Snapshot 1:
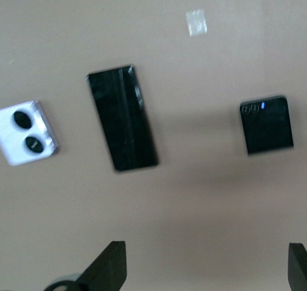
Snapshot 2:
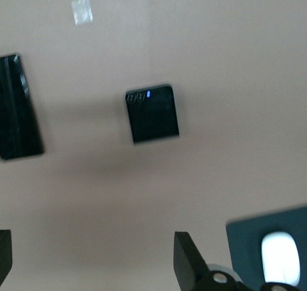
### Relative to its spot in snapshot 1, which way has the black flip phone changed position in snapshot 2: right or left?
Left.

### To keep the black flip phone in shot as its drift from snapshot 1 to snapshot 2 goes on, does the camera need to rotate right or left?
Left.

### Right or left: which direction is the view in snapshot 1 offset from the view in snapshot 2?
Left.

